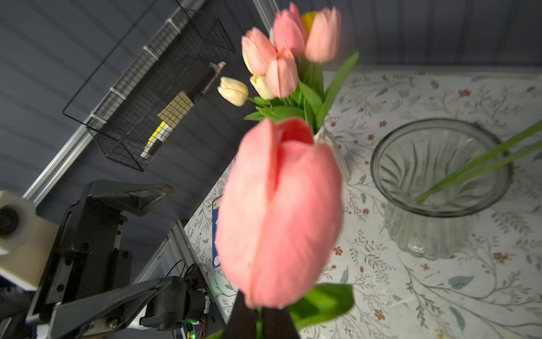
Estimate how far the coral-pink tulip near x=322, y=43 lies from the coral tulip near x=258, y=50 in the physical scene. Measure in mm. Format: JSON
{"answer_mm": 65}
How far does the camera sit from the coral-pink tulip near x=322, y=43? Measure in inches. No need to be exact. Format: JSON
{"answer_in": 8}
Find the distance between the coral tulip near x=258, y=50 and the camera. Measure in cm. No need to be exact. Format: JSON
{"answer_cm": 20}
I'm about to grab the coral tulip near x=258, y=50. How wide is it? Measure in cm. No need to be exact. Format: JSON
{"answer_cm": 3}
